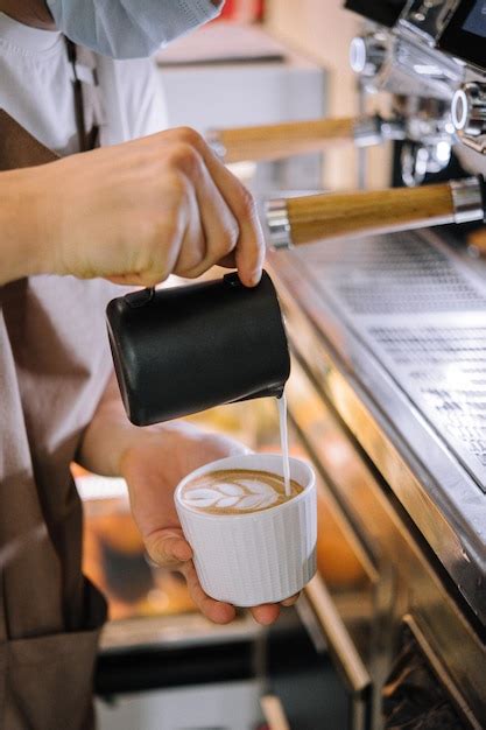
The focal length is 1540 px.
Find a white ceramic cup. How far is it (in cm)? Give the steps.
Pixel: (254, 538)
Edges: (222, 599), (296, 458)
Apparent size = sqrt((296 - 222)^2 + (599 - 458)^2) = 159 px
Actual size: about 9.1 cm
Distance from the camera = focal length * actual size / apparent size = 1540 * 9.1 / 159 = 88.1 cm
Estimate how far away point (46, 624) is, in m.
1.031
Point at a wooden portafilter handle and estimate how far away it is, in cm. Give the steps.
Pixel: (300, 137)
Edges: (211, 146), (402, 127)
Apparent size = sqrt((402 - 211)^2 + (146 - 127)^2) = 192 px
Actual size: about 15.0 cm
Distance from the camera = focal length * actual size / apparent size = 1540 * 15.0 / 192 = 120.3 cm
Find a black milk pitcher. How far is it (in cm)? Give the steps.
Pixel: (197, 346)
Edges: (115, 363), (283, 330)
Apparent size = sqrt((283 - 115)^2 + (363 - 330)^2) = 171 px
Actual size: about 9.2 cm
Distance from the camera = focal length * actual size / apparent size = 1540 * 9.2 / 171 = 82.9 cm
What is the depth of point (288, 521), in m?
0.864
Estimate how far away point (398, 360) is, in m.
1.066
